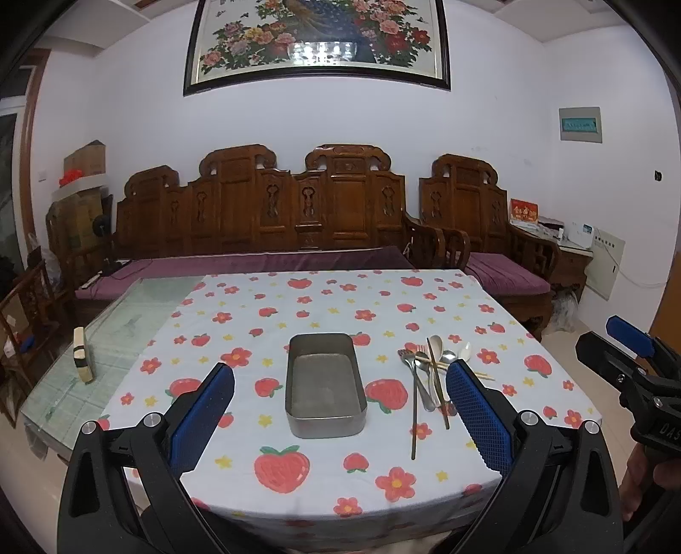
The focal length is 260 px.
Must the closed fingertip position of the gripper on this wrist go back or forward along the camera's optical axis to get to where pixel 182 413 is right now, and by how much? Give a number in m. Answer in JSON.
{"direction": "back", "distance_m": 0.060}

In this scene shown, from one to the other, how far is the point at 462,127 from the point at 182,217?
198.0 centimetres

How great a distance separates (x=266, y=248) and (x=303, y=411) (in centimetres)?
128.4

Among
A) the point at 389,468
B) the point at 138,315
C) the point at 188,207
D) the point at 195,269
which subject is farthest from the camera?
the point at 188,207

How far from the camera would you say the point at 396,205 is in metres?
1.536

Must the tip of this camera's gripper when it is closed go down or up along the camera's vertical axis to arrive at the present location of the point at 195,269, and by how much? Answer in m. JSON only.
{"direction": "up", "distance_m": 0.146}

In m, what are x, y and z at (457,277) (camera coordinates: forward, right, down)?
(0.935, 0.452, -0.048)

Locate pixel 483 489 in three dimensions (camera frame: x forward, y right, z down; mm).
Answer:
(250, 205, 286)

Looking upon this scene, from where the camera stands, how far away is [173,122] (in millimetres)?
1261

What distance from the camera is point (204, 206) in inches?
57.73

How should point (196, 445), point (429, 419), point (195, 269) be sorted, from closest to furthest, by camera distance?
point (196, 445)
point (429, 419)
point (195, 269)

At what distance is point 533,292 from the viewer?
1.096 meters

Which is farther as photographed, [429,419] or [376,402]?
[376,402]

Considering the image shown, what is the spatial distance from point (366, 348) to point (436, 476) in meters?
0.318

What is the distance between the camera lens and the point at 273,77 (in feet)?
3.978

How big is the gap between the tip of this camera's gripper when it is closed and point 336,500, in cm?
27.4

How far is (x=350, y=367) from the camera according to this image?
1.663ft

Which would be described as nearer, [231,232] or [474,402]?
[474,402]

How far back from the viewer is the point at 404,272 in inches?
37.69

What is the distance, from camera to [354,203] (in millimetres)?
1524

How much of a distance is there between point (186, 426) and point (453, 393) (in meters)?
0.106

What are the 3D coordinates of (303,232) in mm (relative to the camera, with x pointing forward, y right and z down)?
(1534, -222, -345)

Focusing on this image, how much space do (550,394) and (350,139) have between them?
62.99 inches

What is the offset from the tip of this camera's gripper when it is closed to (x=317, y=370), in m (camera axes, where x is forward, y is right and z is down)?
(0.364, -0.045, 0.123)

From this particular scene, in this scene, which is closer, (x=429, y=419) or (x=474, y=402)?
(x=474, y=402)

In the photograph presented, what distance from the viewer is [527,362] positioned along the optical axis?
1.587ft

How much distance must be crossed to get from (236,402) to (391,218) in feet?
4.589
